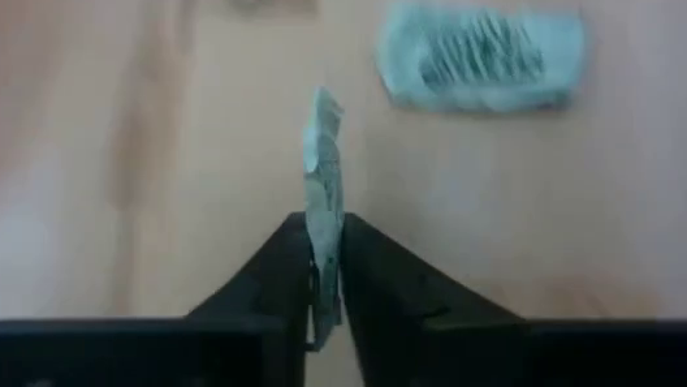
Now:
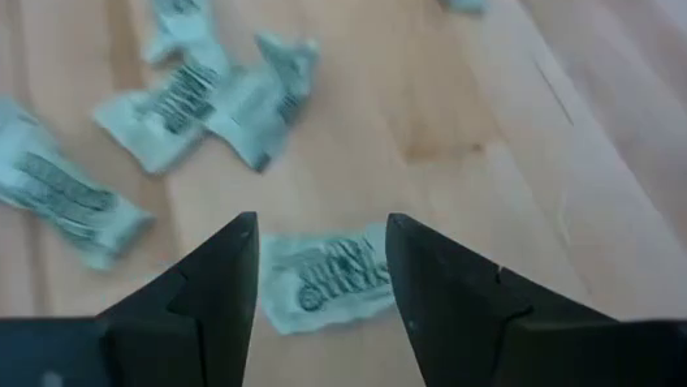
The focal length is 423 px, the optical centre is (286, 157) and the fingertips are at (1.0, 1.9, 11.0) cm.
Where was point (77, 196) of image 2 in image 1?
out of view
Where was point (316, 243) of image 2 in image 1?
[460, 14]
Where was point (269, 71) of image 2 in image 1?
out of view
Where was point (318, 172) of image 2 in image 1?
out of view
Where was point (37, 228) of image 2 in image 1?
out of view
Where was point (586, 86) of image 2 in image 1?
out of view
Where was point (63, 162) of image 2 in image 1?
out of view
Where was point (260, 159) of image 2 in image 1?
out of view
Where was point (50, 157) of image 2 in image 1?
out of view
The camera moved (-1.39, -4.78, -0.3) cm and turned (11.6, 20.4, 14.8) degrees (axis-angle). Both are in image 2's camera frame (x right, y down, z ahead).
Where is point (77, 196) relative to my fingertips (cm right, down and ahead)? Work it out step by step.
Same point in image 1: out of view, so can't triangulate
Depth by eye ≈ 13.4 cm
Right of the camera = (x − centre x) × depth ÷ focal length = (77 − 286) × 13.4 ÷ 423 = -6.6 cm
Down from the camera = (y − centre y) × depth ÷ focal length = (196 − 157) × 13.4 ÷ 423 = 1.2 cm
Offset = (right, down, depth) − fingertips = (-6.6, 1.2, 13.4) − (1.0, 1.9, 11.0) = (-7.6, -0.7, 2.4) cm
Would closing now pinch that exact spot? no
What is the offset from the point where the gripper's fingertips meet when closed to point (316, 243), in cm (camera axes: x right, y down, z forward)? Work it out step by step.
Same point in image 1: (460, 14)
Lens distortion: small
Without the rotation = (460, 14) rotated by (-11.6, -20.4, -14.8) degrees = (271, 93)
Parallax in y = 93 − 243 = -150 px
Pixels from centre = 93 − 157 = -64 px
Depth = (focal length × move down − pixels from centre × move ahead) ÷ parallax = (423 × (-4.78) − (-64) × (-0.3)) ÷ (-150) = (-2021.94 − 19.2) ÷ (-150) = -2041.14 ÷ (-150) = 13.6 cm
Right of the camera = (x − centre x) × depth ÷ focal length = (316 − 286) × 13.6 ÷ 423 = 1.0 cm
Down from the camera = (y − centre y) × depth ÷ focal length = (243 − 157) × 13.6 ÷ 423 = 2.8 cm
Offset = (right, down, depth) − fingertips = (1.0, 2.8, 13.6) − (1.0, 1.9, 11.0) = (0.0, 0.9, 2.6) cm
Would closing now pinch that exact spot? no
